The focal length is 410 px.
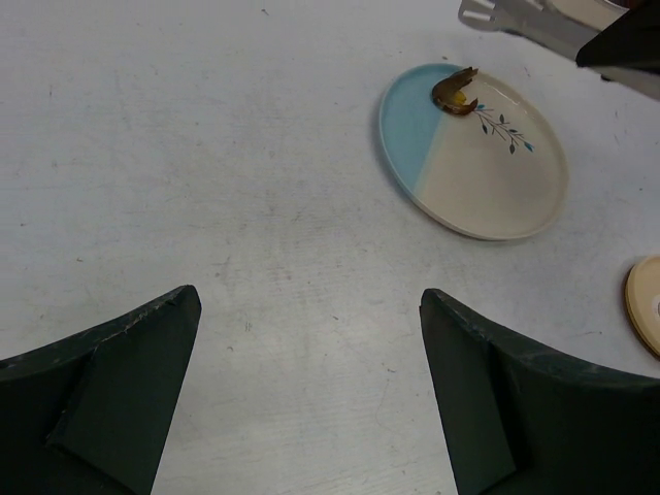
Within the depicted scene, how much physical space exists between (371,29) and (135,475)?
473 millimetres

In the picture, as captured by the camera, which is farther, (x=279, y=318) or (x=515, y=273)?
(x=515, y=273)

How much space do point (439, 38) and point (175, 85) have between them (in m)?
0.309

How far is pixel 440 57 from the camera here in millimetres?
460

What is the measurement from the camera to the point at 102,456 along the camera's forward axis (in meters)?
0.087

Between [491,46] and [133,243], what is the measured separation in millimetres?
466

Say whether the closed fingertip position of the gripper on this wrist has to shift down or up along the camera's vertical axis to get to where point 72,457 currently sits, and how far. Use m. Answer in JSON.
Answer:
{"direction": "down", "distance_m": 0.023}

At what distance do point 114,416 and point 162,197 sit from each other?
0.248 meters

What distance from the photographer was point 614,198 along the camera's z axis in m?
0.438

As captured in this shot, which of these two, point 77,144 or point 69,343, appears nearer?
point 69,343

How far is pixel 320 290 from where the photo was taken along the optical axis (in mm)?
316

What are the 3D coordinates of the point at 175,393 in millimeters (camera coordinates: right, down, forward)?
(-47, 46, 130)

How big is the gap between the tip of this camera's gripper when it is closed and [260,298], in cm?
15.9

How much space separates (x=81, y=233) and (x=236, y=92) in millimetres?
182

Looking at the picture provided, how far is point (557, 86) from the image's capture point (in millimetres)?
492

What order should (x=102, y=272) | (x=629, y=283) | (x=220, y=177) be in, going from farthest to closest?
(x=629, y=283)
(x=220, y=177)
(x=102, y=272)

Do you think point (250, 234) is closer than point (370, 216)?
Yes

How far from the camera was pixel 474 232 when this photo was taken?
1.180 feet

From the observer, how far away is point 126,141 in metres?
0.325

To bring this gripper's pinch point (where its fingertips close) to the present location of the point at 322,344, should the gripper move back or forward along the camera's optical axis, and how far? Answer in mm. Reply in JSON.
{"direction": "forward", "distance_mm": 151}

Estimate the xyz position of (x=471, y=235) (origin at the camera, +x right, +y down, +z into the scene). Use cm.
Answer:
(13.4, -1.4, 36.2)

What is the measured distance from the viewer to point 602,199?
1.420ft

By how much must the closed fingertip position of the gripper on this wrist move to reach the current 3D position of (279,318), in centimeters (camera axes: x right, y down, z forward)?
(-2.6, 3.3, 15.1)

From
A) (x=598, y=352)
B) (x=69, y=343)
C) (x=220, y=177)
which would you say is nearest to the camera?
(x=69, y=343)

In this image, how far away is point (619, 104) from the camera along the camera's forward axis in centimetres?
50.8

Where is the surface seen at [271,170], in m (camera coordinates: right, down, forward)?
(-0.043, -0.069, 0.348)
